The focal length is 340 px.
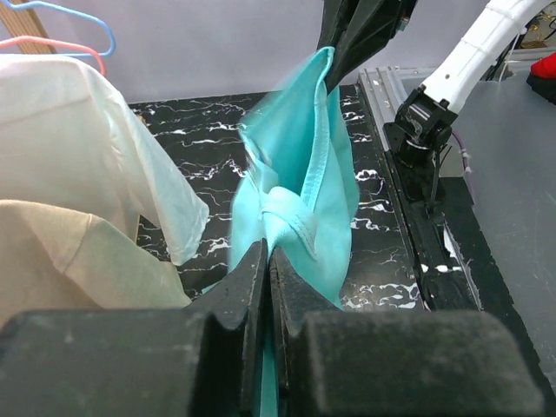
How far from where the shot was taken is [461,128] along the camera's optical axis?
70.7 cm

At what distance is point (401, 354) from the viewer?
0.031 m

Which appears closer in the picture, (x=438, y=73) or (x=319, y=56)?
(x=319, y=56)

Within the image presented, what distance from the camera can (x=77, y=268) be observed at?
0.230 m

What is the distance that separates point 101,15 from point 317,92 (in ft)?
2.126

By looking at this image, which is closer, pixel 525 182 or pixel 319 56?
pixel 319 56

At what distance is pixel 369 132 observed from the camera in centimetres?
71.1

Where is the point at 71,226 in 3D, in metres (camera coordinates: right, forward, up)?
(-0.127, 0.215, -0.010)

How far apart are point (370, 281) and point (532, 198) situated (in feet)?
1.143

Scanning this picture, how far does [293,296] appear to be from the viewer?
8.9 centimetres

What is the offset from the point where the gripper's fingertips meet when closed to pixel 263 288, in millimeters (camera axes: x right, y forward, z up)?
(-1, -45, -5)

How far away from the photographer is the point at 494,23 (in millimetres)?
465

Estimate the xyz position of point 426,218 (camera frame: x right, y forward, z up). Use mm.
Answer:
(269, 591, -13)

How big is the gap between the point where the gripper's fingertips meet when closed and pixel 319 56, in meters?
0.162

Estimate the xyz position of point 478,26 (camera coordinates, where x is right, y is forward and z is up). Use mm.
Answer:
(294, 479, 263)

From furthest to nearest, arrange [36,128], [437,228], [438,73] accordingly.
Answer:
[437,228] → [438,73] → [36,128]

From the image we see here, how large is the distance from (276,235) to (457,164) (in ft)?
2.047

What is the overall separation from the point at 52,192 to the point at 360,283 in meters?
0.428

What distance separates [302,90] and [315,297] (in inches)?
7.53

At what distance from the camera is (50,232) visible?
20.8cm

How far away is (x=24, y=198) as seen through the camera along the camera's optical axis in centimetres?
32.1

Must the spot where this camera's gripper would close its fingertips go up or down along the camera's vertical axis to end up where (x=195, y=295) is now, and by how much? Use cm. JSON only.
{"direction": "down", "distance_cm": 11.4}

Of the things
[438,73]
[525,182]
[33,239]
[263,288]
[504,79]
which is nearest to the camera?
[263,288]

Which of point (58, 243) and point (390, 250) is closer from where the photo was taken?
point (58, 243)

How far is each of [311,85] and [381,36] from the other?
0.075 metres

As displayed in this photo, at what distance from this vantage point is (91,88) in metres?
0.254

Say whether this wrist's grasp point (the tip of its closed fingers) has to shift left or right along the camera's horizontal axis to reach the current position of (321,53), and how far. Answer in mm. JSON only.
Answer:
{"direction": "right", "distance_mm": 37}
